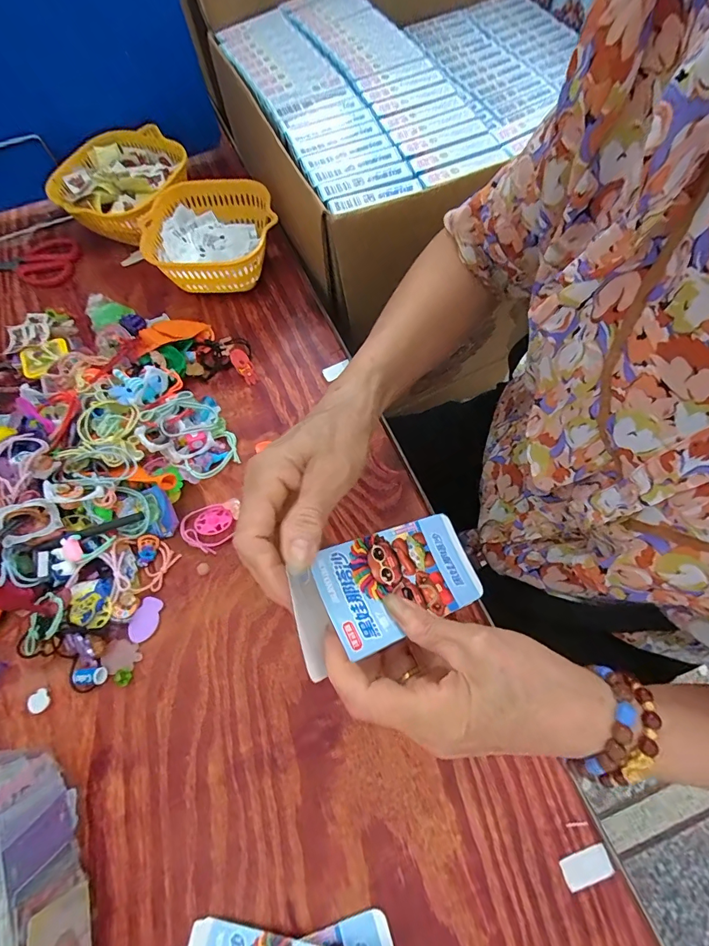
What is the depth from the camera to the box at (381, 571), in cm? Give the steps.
Edge pixels: (297, 634), (463, 549)
Real span across the line of sight ≈ 12.0 cm
Apparent span = √((463 - 297)² + (634 - 549)²) = 186 px
Focal length ≈ 420 px
Distance from the camera = focal length × real span / apparent span = 420 × 12.0 / 186 = 27.1 cm
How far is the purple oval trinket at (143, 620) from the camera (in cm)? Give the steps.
Edge pixels: (159, 599), (132, 642)
Real span across the line of sight ≈ 4.3 cm
Apparent span = √((159 - 132)² + (642 - 599)²) = 51 px
Distance from the camera = focal length × real span / apparent span = 420 × 4.3 / 51 = 35.4 cm
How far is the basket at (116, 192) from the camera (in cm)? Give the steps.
Edge pixels: (156, 125), (83, 225)
Real span across the line of sight ≈ 15.5 cm
Apparent span = √((156 - 83)² + (225 - 125)²) = 124 px
Distance from the camera = focal length × real span / apparent span = 420 × 15.5 / 124 = 52.5 cm
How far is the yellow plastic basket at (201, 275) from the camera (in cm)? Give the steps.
Edge pixels: (140, 223), (277, 223)
Real span across the line of sight ≈ 15.9 cm
Apparent span = 277 - 140 = 137 px
Distance from the camera = focal length × real span / apparent span = 420 × 15.9 / 137 = 48.7 cm
